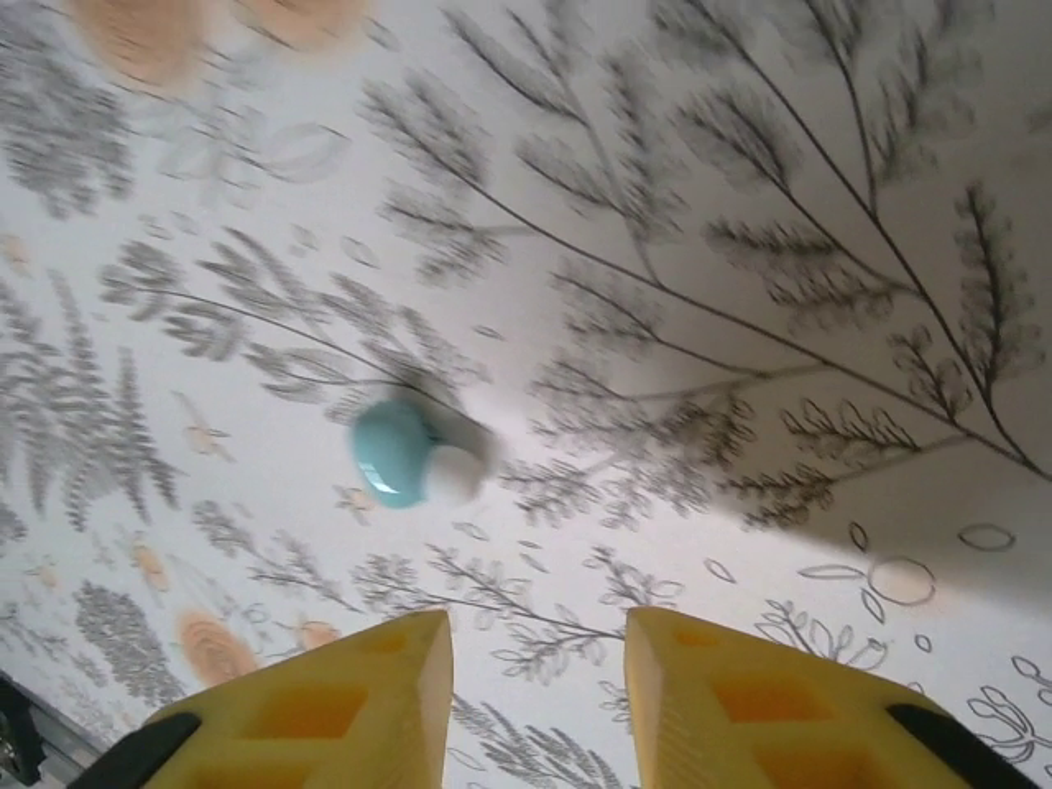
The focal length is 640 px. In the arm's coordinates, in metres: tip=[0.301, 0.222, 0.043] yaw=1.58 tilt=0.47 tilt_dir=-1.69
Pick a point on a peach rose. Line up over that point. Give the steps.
Peach rose: at (221, 658)
Going straight down, the gripper lands at: (610, 530)
Offset right in the image ~ -0.133 m
Offset up in the image ~ -0.089 m
Image right, in the arm's axes = (cos(yaw), sin(yaw)) = (cos(1.58), sin(1.58)) = (-0.009, 1.000)
Image up, in the arm's axes = (-sin(yaw), cos(yaw)) = (-1.000, -0.009)
Move = offset right * image right + offset up * image up = -0.133 * (-0.009, 1.000) + (-0.089) * (-1.000, -0.009) = (0.090, -0.132) m
Goal = tip + move = (0.301, 0.222) + (0.090, -0.132) = (0.391, 0.090) m
Length of the move = sqrt(0.090**2 + (-0.132)**2) = 0.160 m
Already lined up (within 0.02 m)? 0.160 >= 0.02, so no
